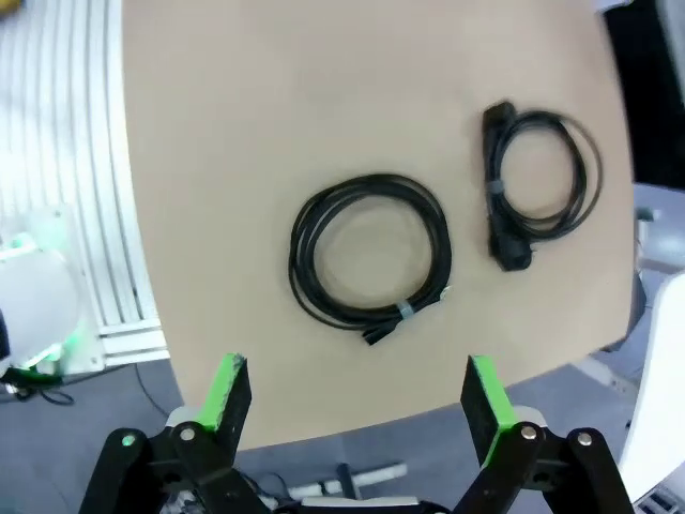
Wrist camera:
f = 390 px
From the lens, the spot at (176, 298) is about 342 mm away.
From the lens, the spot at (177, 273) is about 338 mm away.
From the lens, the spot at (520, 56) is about 362 mm away.
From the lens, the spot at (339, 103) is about 339 mm away.
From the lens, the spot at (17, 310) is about 325 mm away.
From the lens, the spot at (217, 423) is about 98 mm away.
